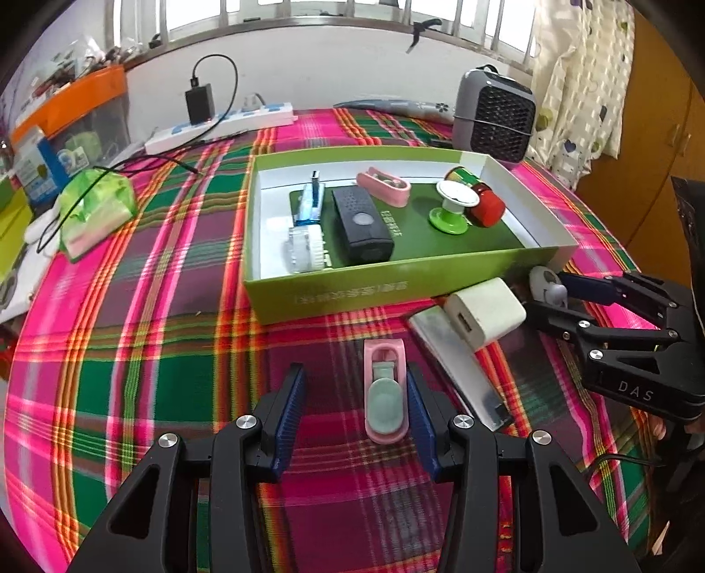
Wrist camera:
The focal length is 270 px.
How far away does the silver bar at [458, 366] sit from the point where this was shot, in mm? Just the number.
123
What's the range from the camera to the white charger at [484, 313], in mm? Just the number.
129
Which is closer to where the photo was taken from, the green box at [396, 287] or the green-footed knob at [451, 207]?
green box
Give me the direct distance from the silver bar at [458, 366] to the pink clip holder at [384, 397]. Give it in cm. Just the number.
4.1
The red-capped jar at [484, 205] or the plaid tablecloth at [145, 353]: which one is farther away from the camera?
red-capped jar
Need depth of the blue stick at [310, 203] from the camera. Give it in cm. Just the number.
16.7
